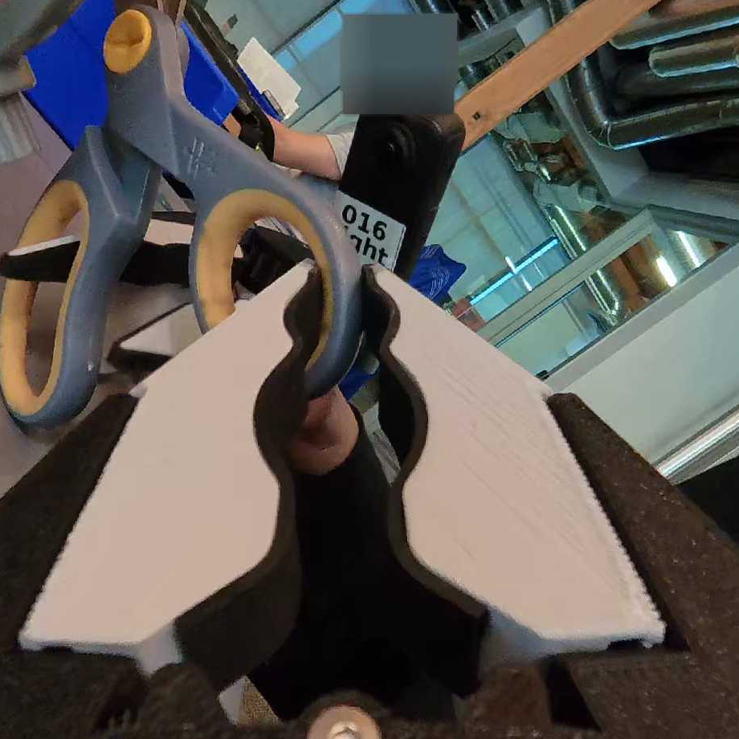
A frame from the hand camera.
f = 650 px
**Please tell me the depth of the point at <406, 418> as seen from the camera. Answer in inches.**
The point at <406, 418> sits about 3.9 inches away.

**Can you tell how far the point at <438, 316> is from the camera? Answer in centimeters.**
That's 11.3 centimeters.

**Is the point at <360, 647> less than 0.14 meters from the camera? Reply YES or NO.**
NO

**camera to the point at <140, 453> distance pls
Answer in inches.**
It's about 3.3 inches away.

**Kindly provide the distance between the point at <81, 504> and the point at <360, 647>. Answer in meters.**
My estimate is 0.293 meters.

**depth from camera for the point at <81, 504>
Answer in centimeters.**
Depth: 7.7 centimeters.

